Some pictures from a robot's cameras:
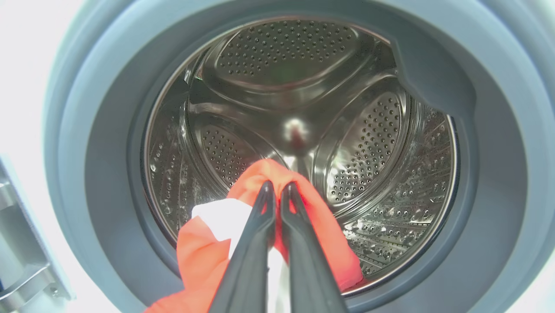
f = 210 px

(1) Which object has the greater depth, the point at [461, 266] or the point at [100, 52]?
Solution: The point at [461, 266]
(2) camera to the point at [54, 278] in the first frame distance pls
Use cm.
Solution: 17.6cm
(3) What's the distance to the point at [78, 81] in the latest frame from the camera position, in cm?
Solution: 11.4cm
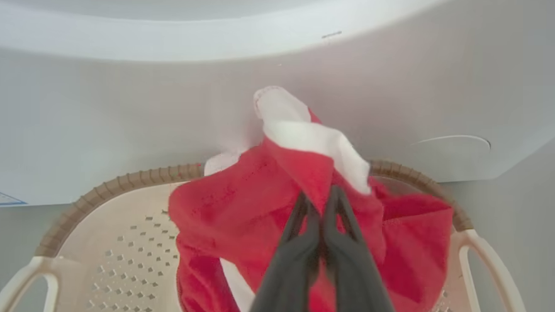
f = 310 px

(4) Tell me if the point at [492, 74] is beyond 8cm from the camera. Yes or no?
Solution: Yes
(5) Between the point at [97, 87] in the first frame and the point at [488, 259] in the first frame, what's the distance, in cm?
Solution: 26.6cm
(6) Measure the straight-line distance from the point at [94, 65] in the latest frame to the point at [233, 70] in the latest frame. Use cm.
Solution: 7.1cm
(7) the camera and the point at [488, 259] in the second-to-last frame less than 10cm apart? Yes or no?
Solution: No
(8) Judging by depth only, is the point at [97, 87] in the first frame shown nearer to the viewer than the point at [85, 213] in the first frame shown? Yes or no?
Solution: Yes
